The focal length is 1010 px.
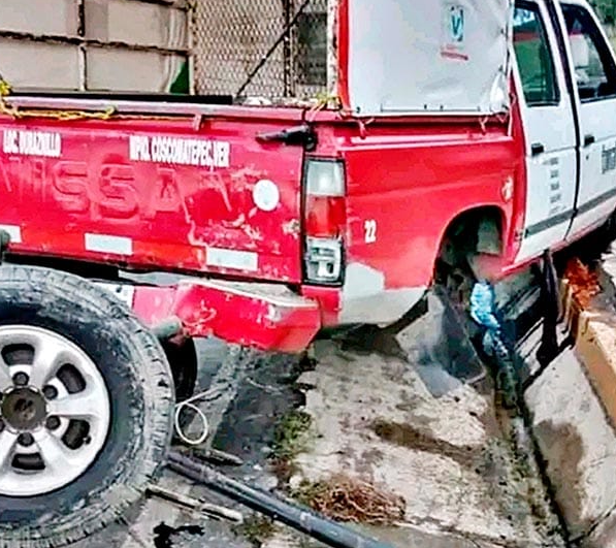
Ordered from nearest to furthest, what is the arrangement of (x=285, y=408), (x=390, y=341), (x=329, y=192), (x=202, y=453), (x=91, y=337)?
(x=91, y=337), (x=329, y=192), (x=202, y=453), (x=285, y=408), (x=390, y=341)

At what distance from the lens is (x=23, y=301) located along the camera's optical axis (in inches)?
117

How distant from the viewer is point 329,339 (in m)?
5.71

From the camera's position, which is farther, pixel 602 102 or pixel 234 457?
pixel 602 102

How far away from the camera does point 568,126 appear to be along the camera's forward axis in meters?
5.41

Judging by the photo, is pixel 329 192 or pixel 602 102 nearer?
pixel 329 192

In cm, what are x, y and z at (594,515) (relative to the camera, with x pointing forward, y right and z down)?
(401, 113, 95)

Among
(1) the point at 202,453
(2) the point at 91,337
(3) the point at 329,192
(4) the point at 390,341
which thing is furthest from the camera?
(4) the point at 390,341

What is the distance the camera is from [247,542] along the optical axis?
374 centimetres

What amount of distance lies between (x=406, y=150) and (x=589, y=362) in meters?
1.66

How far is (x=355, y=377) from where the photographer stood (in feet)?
18.3

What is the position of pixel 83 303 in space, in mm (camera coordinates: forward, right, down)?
(2972, -656, 87)

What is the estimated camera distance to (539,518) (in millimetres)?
4299

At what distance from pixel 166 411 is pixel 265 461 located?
5.21ft

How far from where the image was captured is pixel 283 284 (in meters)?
3.70

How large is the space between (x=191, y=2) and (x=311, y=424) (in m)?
4.00

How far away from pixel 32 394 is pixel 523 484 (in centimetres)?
245

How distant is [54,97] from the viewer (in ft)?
13.7

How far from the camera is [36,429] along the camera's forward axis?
302cm

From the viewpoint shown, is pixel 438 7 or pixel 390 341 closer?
pixel 438 7

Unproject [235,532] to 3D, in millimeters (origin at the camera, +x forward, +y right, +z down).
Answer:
(3813, -268, 959)

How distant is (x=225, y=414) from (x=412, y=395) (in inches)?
42.8

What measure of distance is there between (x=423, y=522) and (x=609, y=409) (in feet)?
3.26
